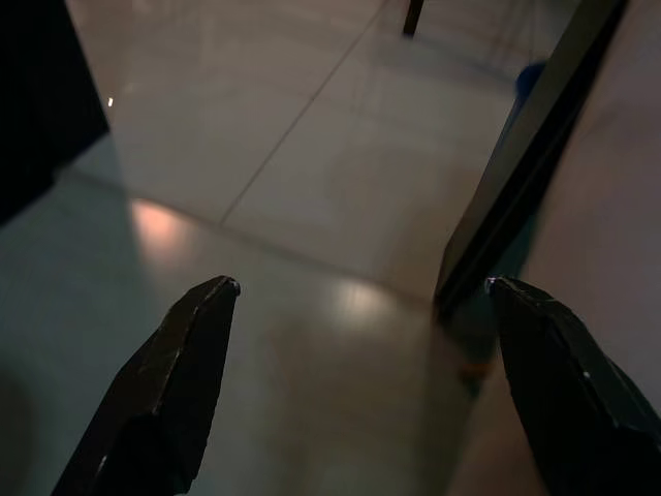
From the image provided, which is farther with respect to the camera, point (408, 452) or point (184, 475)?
point (408, 452)

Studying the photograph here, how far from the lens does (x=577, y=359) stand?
7.4 centimetres

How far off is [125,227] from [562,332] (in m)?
0.923

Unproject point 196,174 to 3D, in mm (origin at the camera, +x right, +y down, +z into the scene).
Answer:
(-325, -171, 991)

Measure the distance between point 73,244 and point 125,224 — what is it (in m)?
0.103

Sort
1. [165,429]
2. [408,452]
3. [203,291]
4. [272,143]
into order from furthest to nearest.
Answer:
[272,143]
[408,452]
[203,291]
[165,429]

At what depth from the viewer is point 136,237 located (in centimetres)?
85.7

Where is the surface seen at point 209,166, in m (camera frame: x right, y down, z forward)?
(-0.303, -0.193, 1.018)

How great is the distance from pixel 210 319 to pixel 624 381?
79mm

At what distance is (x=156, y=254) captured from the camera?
84.1 cm

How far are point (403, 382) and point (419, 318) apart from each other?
0.136 meters

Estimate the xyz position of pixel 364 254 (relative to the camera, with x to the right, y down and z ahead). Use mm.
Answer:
(65, 18, 925)

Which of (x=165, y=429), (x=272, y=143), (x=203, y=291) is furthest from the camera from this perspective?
(x=272, y=143)

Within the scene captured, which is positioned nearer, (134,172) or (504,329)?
(504,329)

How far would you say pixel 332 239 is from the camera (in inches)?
36.72

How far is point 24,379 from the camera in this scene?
2.502 feet

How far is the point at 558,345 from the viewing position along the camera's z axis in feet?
0.257

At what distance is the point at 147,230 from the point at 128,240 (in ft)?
0.131

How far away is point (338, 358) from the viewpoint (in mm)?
802

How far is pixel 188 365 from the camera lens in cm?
7.6

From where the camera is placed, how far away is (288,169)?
3.478 ft

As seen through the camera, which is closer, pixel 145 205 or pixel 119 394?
pixel 119 394

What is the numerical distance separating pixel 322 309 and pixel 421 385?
24.0 centimetres
